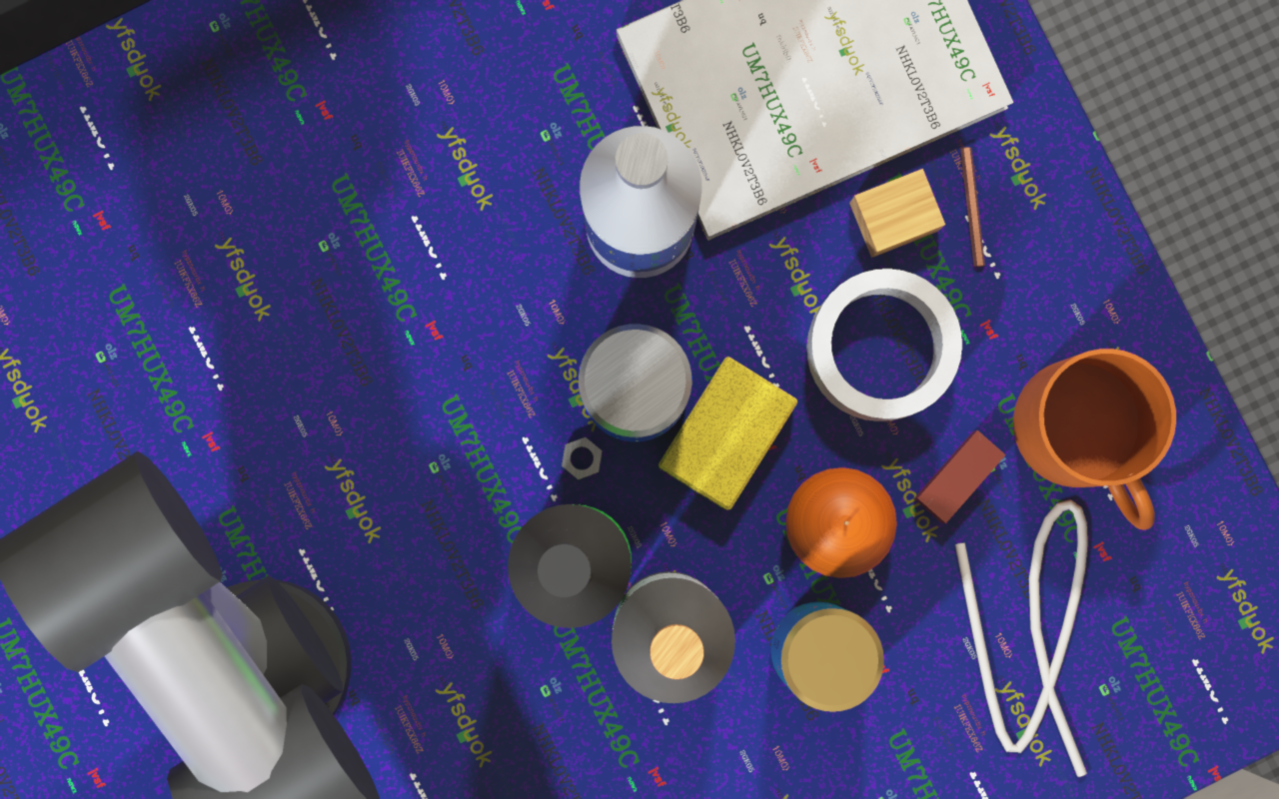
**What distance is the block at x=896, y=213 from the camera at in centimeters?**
160 centimeters

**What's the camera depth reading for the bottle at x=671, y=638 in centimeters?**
133 centimeters

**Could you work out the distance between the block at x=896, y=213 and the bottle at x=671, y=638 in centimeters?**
41 centimeters

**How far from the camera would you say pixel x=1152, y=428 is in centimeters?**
158 centimeters

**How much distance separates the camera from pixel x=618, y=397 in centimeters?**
152 centimeters

